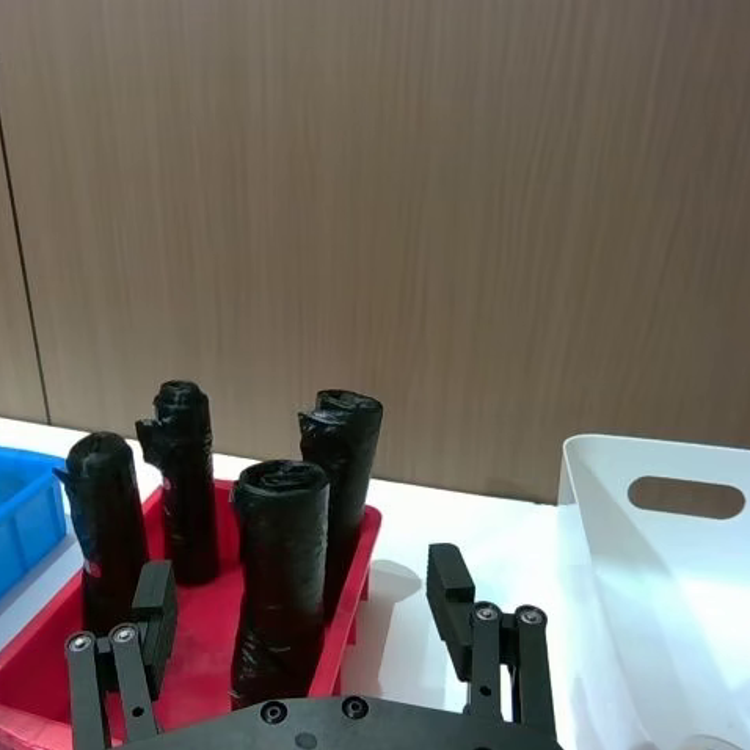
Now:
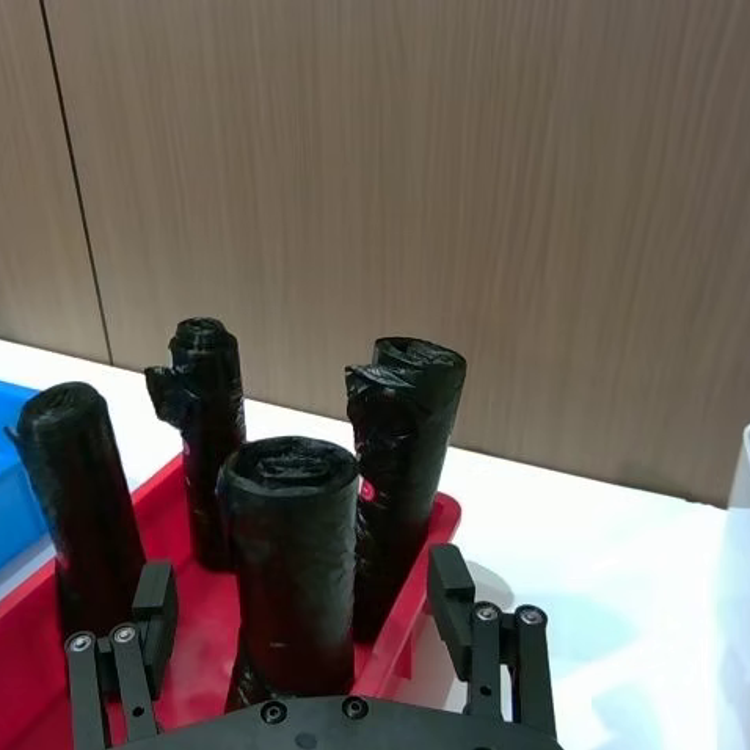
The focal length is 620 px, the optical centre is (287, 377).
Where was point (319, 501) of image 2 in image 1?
[308, 498]
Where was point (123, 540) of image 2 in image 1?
[140, 552]
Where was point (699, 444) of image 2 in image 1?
[539, 460]
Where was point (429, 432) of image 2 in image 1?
[360, 456]
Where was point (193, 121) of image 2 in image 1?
[137, 216]
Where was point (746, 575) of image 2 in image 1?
[569, 537]
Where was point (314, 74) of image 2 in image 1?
[243, 186]
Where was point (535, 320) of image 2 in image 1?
[419, 373]
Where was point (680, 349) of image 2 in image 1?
[521, 390]
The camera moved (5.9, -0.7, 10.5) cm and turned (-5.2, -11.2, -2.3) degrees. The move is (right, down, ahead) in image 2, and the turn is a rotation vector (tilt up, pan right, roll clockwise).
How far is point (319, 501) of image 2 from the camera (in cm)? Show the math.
Same point in image 1: (308, 498)
Lens distortion: small
Corrected for the turn = (308, 498) rotated by (5.2, 11.2, 2.3) degrees = (427, 446)
Shift in x = 427 − 319 = 108 px
Pixels from centre = 427 − 287 = 140 px
Depth = (focal length × move right − pixels from centre × move ahead) / shift = (620 × 5.9 − 140 × 10.5) / 108 = (3658 − 1470) / 108 = 2188 / 108 = 20.3 cm
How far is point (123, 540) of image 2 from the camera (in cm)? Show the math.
Same point in image 1: (140, 552)
Lens distortion: small
Corrected for the turn = (140, 552) rotated by (5.2, 11.2, 2.3) degrees = (260, 485)
Shift in x = 260 − 123 = 137 px
Pixels from centre = 260 − 287 = -27 px
Depth = (focal length × move right − pixels from centre × move ahead) / shift = (620 × 5.9 − (-27) × 10.5) / 137 = (3658 − (-283.5)) / 137 = 3941.5 / 137 = 28.8 cm
